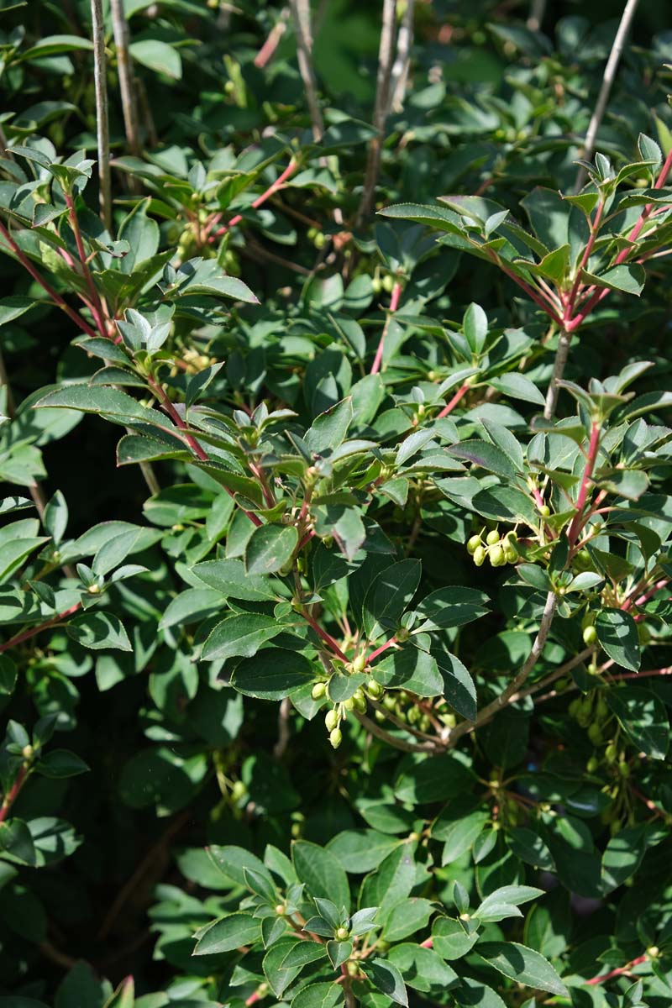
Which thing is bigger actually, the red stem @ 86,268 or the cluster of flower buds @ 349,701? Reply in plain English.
my pick is the red stem
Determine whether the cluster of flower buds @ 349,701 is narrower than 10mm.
Nope
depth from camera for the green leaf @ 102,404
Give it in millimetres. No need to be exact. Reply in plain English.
I'd say 600mm.
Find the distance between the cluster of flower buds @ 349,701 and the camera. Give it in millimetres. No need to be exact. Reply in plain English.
The depth is 603mm.
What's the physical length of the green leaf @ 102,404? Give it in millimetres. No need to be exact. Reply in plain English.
Maybe 47mm.
